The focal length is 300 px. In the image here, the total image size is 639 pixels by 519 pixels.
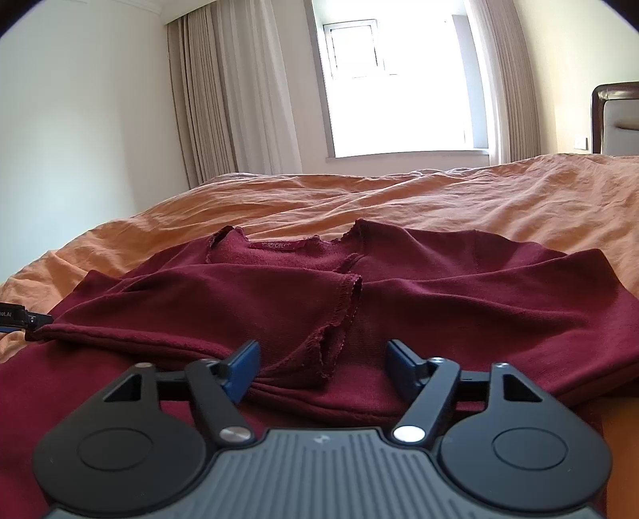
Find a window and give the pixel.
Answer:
[399, 88]

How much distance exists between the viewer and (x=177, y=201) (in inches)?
19.95

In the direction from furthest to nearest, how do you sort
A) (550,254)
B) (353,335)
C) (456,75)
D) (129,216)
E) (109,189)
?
(456,75), (129,216), (109,189), (550,254), (353,335)

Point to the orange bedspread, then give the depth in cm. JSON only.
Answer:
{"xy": [479, 192], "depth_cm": 43.1}

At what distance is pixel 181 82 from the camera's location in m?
2.198

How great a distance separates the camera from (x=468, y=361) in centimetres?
13.1

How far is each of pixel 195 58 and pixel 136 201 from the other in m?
1.552

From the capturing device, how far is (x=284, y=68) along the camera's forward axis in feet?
7.071

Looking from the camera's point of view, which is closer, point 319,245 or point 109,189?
point 319,245

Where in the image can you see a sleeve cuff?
(340, 319)

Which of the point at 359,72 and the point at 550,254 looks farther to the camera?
the point at 359,72

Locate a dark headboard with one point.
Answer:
(615, 120)

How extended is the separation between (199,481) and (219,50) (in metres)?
3.101

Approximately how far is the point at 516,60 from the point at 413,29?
105.4cm

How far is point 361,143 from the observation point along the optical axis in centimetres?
251.5

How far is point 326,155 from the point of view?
247.9 cm

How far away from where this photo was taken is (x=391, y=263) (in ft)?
0.797

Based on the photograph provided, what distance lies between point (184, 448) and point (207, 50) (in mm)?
3170

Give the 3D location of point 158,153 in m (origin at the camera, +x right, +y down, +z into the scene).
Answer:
(-1.453, -1.097, 2.161)

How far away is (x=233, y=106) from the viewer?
7.525 feet

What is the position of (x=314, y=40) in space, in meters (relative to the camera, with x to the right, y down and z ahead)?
(-0.070, -2.109, 2.022)
